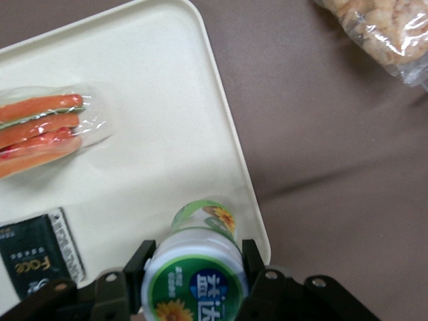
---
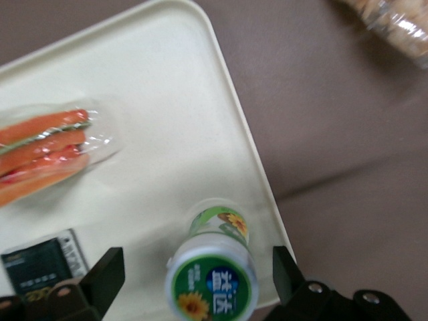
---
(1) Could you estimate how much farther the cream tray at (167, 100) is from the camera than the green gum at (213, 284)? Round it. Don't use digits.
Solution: Seven centimetres
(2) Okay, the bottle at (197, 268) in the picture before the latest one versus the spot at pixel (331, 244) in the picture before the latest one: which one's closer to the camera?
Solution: The bottle at (197, 268) in the picture before the latest one
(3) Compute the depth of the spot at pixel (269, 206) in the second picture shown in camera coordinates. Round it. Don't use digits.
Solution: Twenty-two centimetres
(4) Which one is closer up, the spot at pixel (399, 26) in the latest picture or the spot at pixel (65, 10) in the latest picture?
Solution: The spot at pixel (399, 26) in the latest picture
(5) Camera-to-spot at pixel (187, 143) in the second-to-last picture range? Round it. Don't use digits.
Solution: Twenty-three centimetres
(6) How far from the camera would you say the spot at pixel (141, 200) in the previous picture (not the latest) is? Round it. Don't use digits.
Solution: Twenty-four centimetres
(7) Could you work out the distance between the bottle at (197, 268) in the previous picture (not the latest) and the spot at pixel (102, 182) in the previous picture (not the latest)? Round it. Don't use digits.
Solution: Sixteen centimetres
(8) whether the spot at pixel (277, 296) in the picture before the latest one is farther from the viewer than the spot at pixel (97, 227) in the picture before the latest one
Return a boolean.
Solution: False
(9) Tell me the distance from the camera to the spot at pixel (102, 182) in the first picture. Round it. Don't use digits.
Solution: Twenty-four centimetres
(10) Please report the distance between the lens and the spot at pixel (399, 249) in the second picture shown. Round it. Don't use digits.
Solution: Twenty-two centimetres
